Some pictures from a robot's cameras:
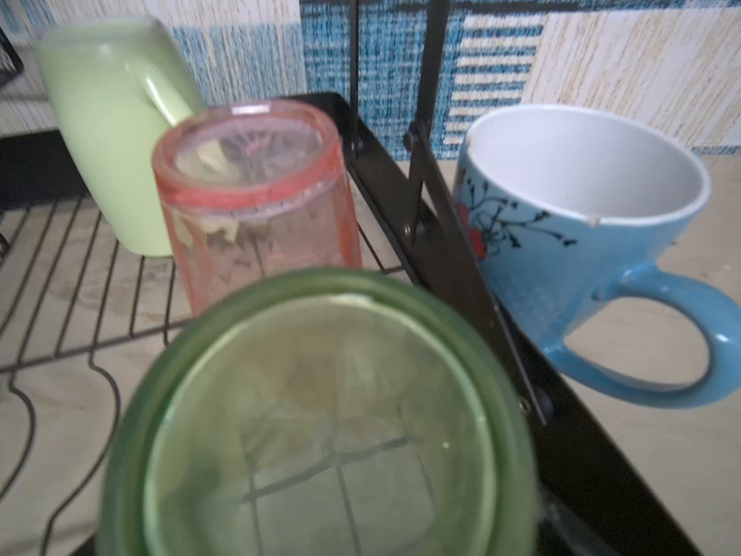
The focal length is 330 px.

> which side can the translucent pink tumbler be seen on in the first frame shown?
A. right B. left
B.
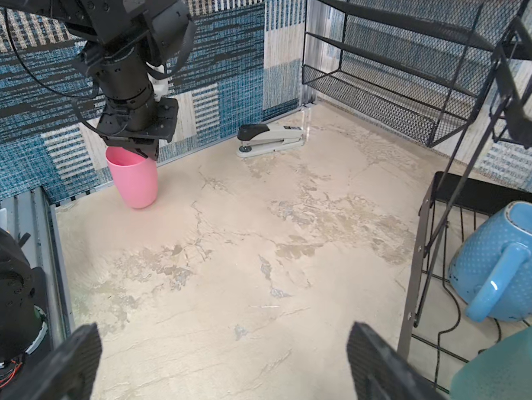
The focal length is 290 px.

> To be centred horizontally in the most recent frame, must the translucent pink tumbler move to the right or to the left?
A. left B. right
B.
